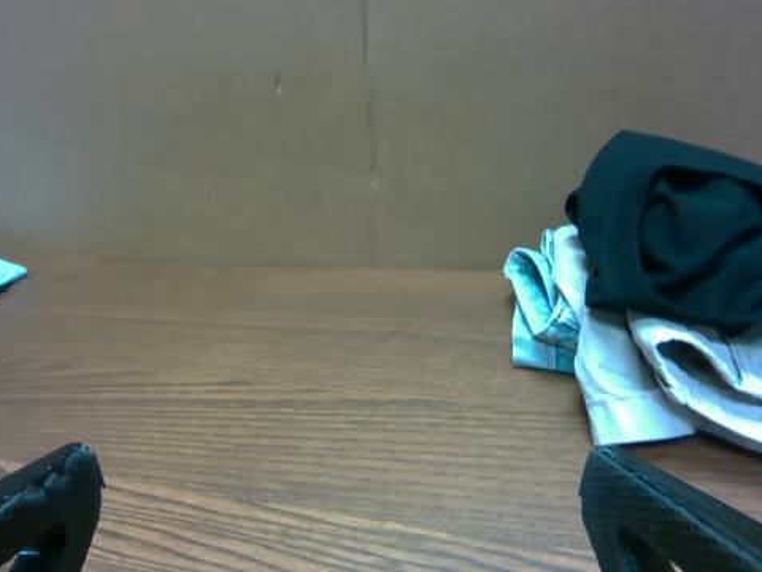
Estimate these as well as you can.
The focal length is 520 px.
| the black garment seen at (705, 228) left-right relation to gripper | Right |
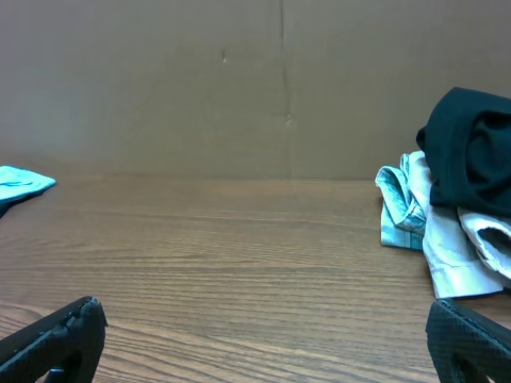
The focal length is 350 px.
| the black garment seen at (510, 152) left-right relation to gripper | Right |
